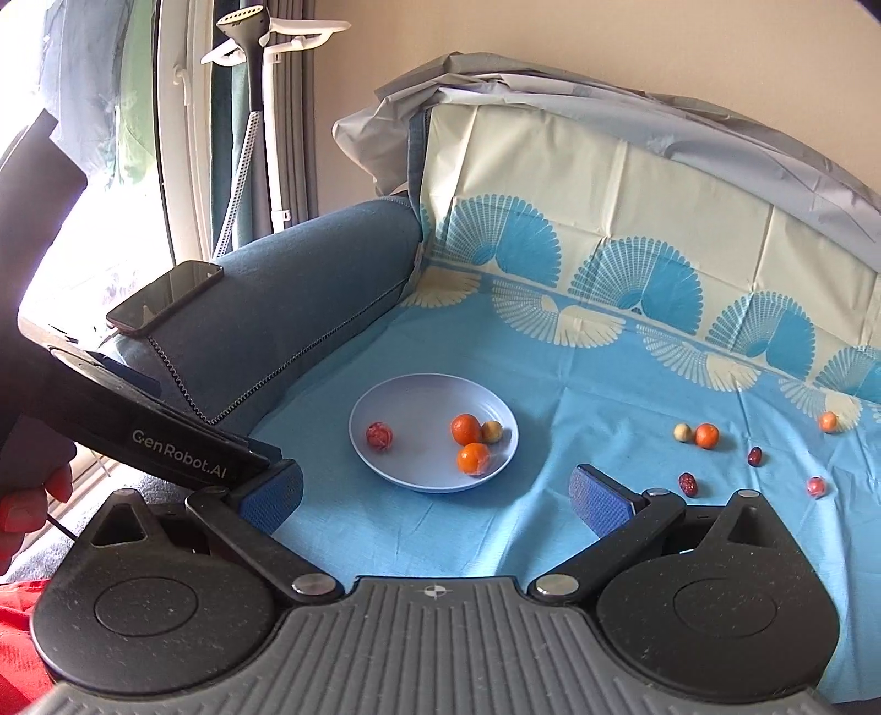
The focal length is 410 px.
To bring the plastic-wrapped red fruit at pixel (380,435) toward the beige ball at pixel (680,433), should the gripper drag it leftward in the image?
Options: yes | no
no
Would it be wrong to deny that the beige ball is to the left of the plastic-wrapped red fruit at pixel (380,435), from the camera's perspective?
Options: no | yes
no
